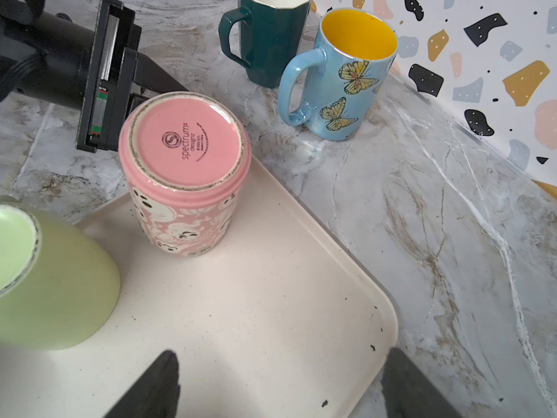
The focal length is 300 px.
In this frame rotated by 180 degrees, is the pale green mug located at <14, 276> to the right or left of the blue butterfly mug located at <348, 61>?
Right.
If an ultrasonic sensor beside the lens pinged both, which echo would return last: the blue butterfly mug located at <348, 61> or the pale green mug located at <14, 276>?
The blue butterfly mug.
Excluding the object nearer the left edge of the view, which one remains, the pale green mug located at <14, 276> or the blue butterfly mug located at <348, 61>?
The blue butterfly mug.
